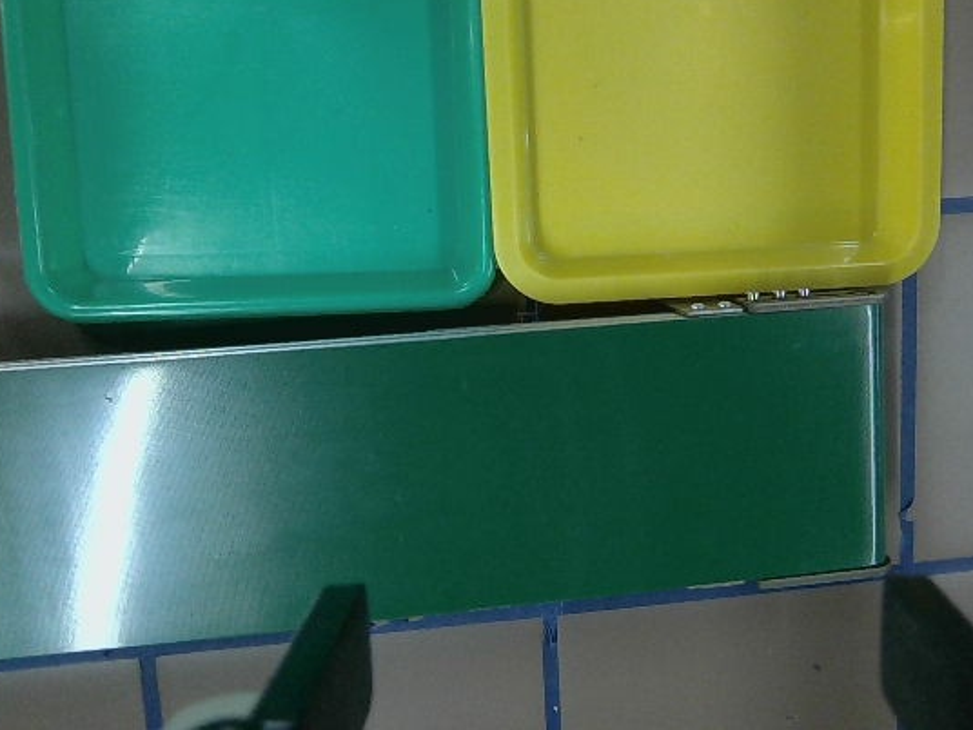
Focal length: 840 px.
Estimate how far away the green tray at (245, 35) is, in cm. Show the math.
Real size ≈ 24.7 cm
Edges: (9, 92), (480, 72)
Apparent size = √((480 - 9)² + (92 - 72)²) = 471 px
Depth = focal length × real size / apparent size = 840 × 24.7 / 471 = 44.1 cm
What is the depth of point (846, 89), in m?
0.51
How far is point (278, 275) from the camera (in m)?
0.48
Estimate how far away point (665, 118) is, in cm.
49.8
